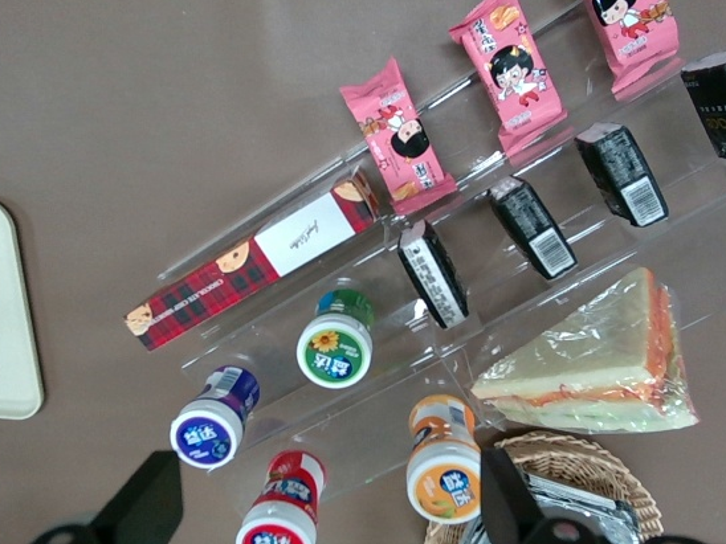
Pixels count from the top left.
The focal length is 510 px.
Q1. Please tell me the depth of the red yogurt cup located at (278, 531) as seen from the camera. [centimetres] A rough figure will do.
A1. 35 centimetres

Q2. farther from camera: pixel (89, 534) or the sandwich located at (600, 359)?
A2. the sandwich located at (600, 359)

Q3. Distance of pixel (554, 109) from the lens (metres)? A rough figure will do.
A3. 0.41 metres

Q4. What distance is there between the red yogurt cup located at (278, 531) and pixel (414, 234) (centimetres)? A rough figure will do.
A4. 23 centimetres

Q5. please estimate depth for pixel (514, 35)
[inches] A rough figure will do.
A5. 16 inches

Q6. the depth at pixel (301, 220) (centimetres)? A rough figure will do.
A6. 41 centimetres

